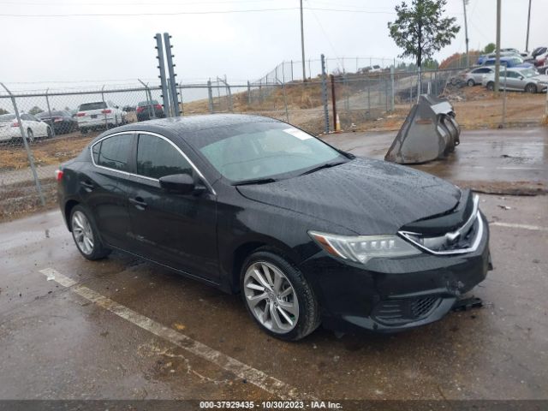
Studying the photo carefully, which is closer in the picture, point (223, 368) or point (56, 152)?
point (223, 368)

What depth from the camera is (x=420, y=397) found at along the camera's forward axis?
2.67m

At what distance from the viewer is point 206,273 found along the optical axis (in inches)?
148

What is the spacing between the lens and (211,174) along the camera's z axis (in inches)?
146

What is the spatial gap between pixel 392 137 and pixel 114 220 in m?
10.7

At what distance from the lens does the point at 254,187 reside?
3.52 meters

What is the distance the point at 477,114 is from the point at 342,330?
19.0 m

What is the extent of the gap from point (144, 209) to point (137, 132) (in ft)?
2.77

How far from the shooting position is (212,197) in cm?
359

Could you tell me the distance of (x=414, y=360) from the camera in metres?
3.02

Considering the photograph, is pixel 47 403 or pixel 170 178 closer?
pixel 47 403

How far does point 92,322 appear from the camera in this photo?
3.96 meters

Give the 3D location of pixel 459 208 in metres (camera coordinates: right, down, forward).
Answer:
(1.33, 0.02, 3.29)

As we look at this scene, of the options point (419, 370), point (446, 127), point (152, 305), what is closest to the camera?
point (419, 370)

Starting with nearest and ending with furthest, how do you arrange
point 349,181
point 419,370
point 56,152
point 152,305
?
point 419,370 < point 349,181 < point 152,305 < point 56,152

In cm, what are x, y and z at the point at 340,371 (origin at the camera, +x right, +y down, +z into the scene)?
(43, 107, 297)

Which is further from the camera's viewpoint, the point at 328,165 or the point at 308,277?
the point at 328,165

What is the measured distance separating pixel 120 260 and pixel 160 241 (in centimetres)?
151

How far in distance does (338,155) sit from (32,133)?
12589 millimetres

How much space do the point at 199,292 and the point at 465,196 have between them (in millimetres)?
2482

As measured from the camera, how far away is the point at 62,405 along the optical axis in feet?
9.49

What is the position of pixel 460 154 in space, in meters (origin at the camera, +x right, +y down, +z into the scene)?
(4.06, -1.11, 10.02)

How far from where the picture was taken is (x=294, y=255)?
10.1 feet
